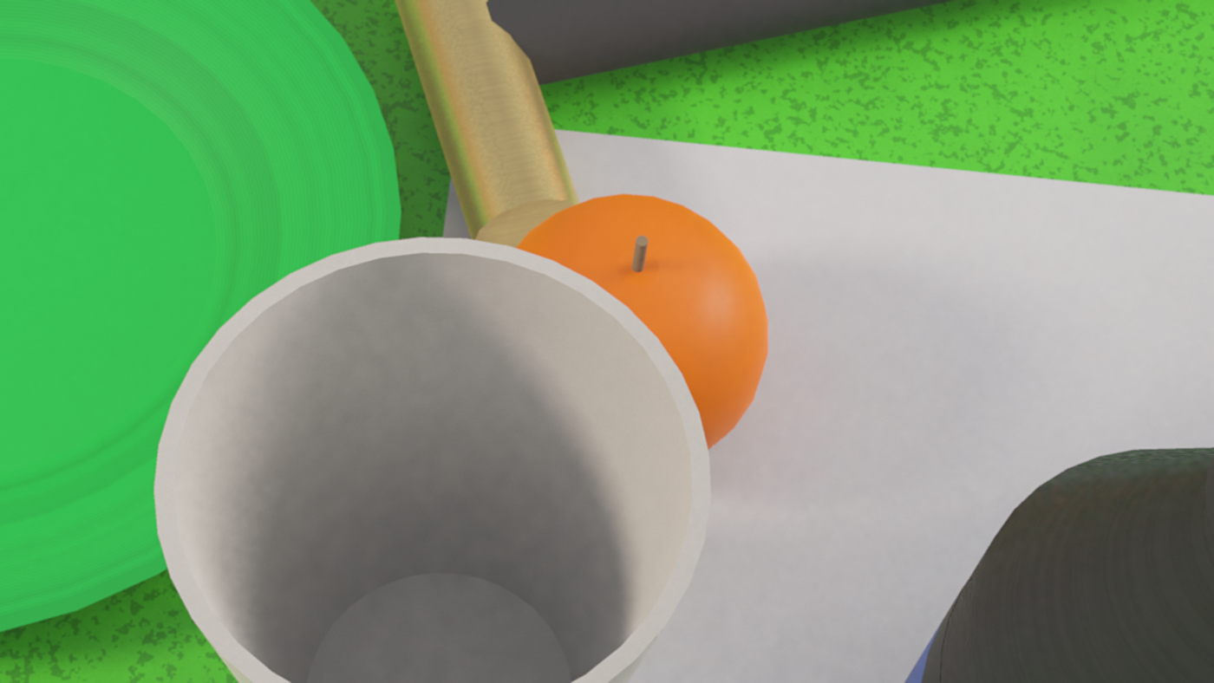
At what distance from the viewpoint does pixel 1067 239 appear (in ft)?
1.54

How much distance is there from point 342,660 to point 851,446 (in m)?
0.12

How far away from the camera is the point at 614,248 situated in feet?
1.29

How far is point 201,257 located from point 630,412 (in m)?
0.16

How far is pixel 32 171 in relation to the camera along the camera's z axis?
456 mm

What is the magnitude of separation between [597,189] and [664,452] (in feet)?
0.51

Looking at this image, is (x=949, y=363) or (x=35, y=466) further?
(x=949, y=363)

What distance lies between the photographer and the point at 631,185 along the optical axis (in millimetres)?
468

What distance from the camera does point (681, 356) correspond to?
388 mm

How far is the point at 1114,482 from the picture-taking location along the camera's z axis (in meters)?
0.26

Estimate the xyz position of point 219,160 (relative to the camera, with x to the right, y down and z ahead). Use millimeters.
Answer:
(-92, -43, 459)

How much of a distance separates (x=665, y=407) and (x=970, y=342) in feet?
0.51

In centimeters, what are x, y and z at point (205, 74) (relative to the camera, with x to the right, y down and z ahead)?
(-9.7, -6.5, 46.6)

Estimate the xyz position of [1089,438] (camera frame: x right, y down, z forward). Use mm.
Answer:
(111, 22, 443)

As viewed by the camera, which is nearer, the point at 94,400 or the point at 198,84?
the point at 94,400

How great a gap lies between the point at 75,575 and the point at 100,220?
96 mm

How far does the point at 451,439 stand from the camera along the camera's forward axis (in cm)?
36.9

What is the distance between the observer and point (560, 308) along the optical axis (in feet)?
1.07

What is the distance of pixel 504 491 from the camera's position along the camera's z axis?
0.38 m

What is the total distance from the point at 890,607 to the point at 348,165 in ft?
0.52

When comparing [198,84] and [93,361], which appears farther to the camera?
[198,84]
